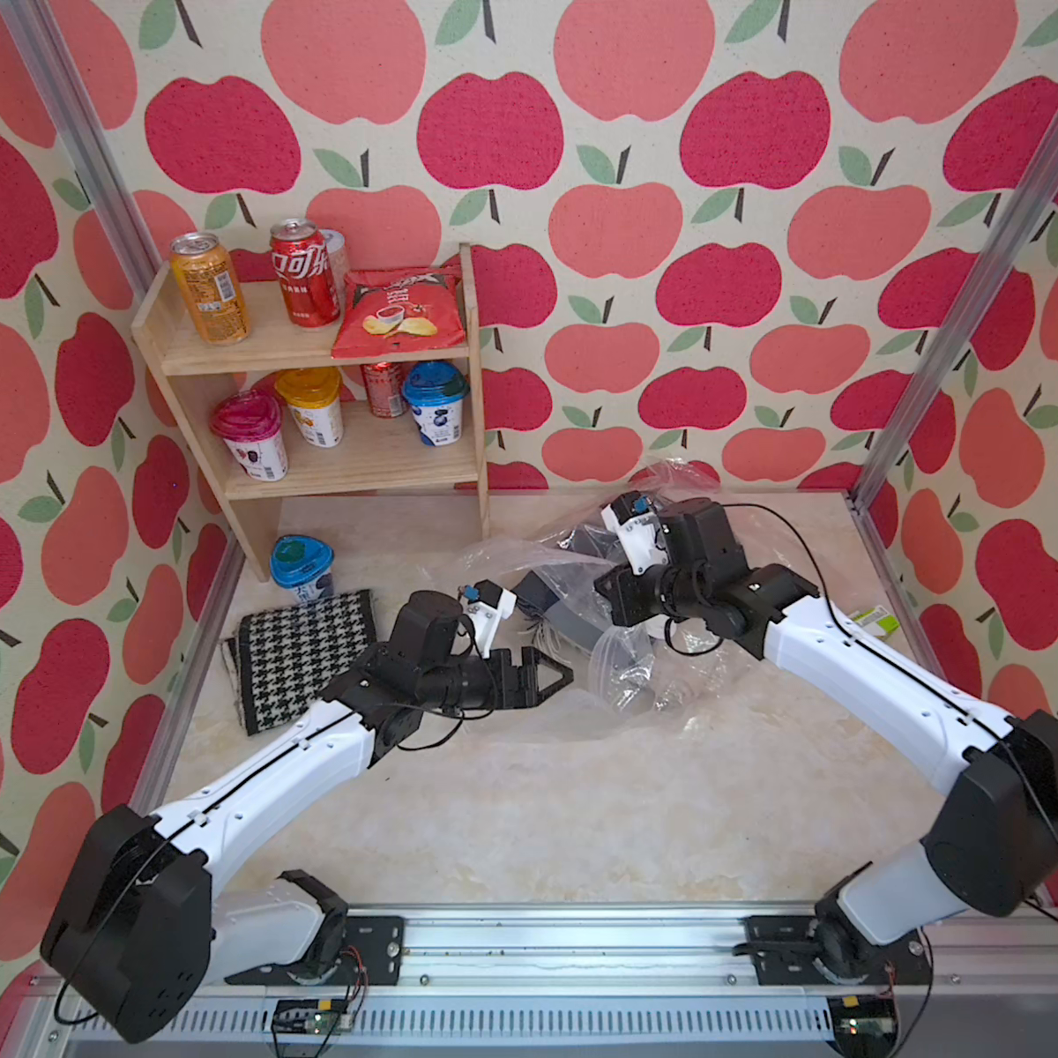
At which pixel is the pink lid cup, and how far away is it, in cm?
(250, 423), 87.9 cm
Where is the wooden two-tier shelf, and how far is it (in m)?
(376, 459), 0.997 m
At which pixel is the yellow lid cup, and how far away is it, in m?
(312, 395), 0.928 m
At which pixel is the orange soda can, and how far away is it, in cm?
(213, 294), 74.6 cm
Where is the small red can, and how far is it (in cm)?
(382, 381), 98.2 cm
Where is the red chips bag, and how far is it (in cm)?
(383, 310), 78.7 cm
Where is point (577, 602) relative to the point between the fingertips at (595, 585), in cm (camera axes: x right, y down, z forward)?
-1.9, 2.6, 5.5
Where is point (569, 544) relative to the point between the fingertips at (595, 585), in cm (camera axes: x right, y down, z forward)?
-2.7, -5.5, 9.8
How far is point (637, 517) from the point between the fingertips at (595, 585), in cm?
13.7
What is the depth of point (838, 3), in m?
0.730
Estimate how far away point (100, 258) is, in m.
0.881
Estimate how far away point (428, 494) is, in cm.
126.1
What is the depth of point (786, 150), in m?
0.839
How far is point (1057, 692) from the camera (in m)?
0.813
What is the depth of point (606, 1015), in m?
0.721
